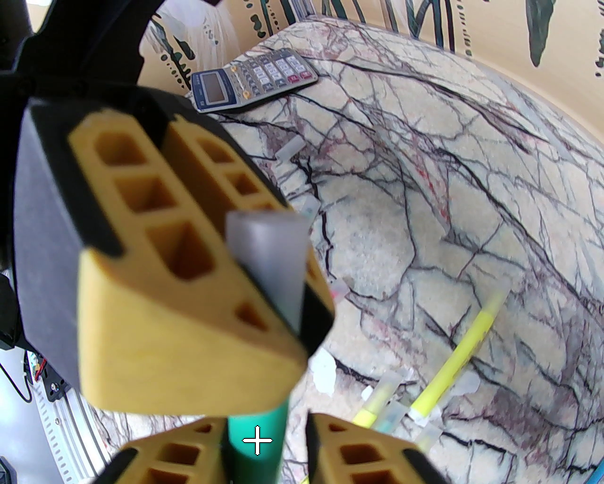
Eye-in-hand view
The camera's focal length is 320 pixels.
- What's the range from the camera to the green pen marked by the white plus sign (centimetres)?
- 6.6 cm
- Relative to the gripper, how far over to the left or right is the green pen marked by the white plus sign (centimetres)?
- 0.6 cm to the left
